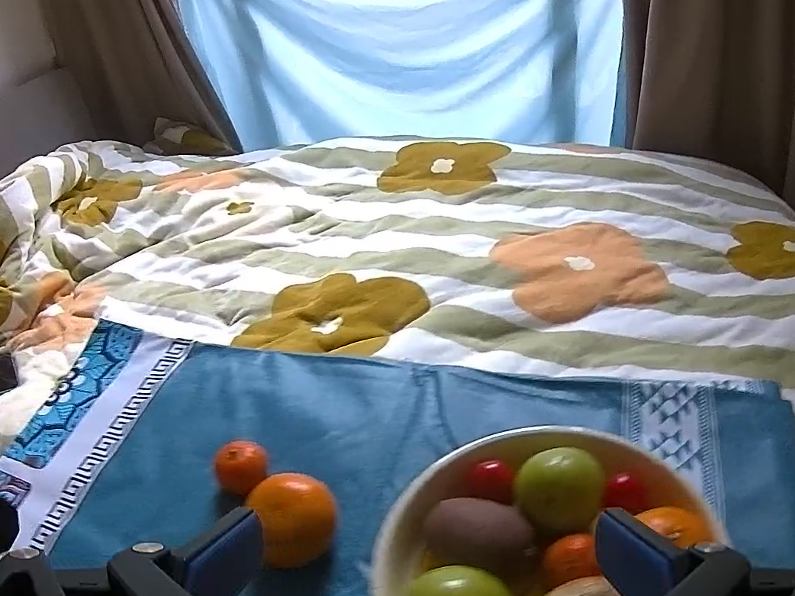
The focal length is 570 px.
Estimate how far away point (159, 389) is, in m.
0.473
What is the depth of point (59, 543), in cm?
35.4
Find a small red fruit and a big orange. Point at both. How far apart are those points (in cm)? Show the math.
Small red fruit: pixel (491, 481), depth ≈ 33.6 cm
Big orange: pixel (296, 509), depth ≈ 31.9 cm
Offset in the image plane ≈ 11.5 cm
Depth offset = 33.6 − 31.9 = 1.7 cm
Total distance = √(offset in the image plane² + depth offset²) = √(11.5² + 1.7²) = 11.6 cm
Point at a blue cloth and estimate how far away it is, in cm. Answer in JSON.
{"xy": [470, 30], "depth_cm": 134.1}
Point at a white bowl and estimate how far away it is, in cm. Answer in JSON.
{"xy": [398, 557], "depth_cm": 31.1}
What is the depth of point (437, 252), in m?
0.936
